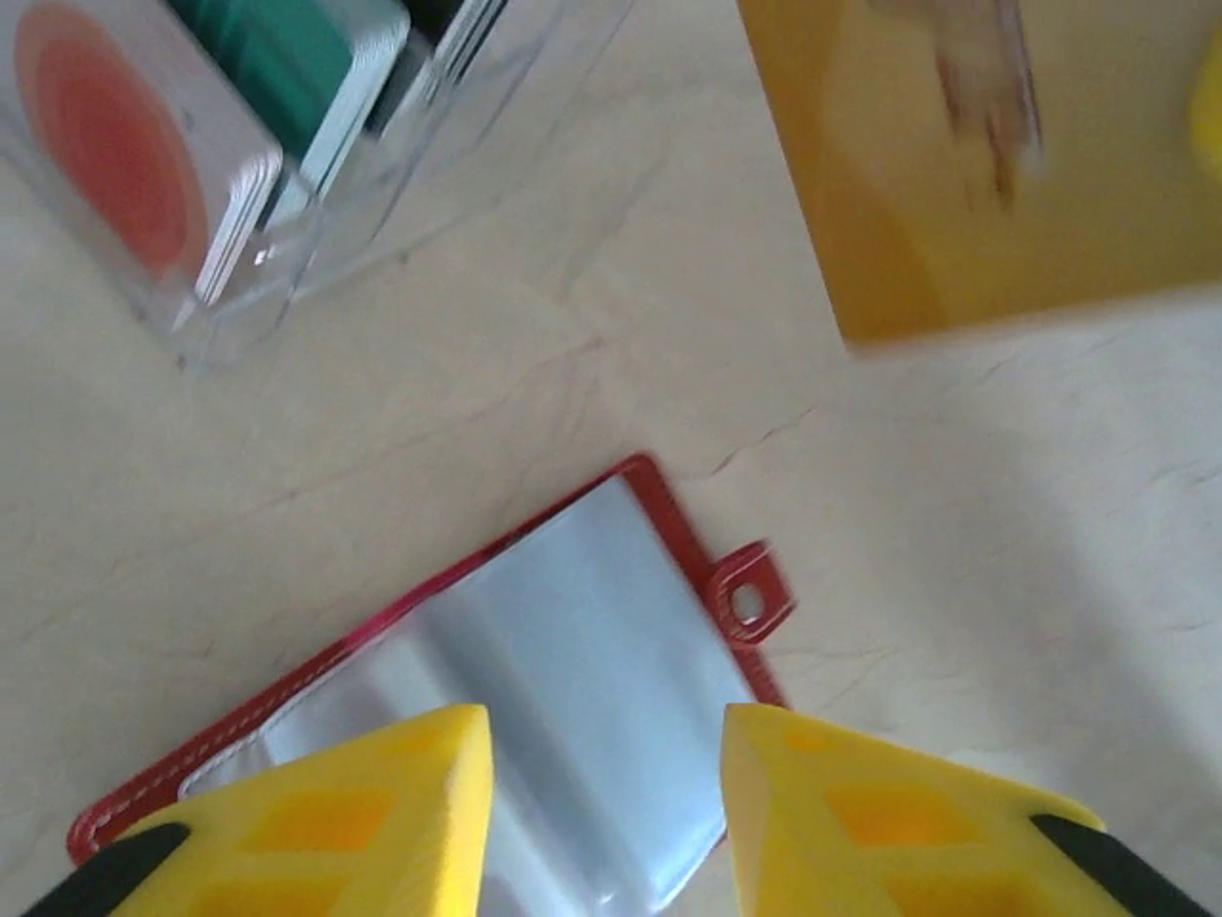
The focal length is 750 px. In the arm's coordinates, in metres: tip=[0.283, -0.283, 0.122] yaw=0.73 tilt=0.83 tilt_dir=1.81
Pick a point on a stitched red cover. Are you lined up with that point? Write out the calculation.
Stitched red cover: pixel (149, 791)
Going straight down, the gripper lands at: (410, 703)
Gap right in the image ≈ -0.054 m
Gap up in the image ≈ -0.016 m
Image right, in the arm's axes = (cos(yaw), sin(yaw)) = (cos(0.73), sin(0.73)) = (0.745, 0.667)
Image up, in the arm's axes = (-sin(yaw), cos(yaw)) = (-0.667, 0.745)
Move = gap right · image right + gap up · image up = -0.054 · (0.745, 0.667) + (-0.016) · (-0.667, 0.745) = (-0.030, -0.048) m
Goal = tip + move = (0.283, -0.283) + (-0.030, -0.048) = (0.253, -0.331) m
Distance to move = √((-0.030)² + (-0.048)²) = 0.057 m
Lined up (within 0.02 m)? 0.057 ≥ 0.02, so no
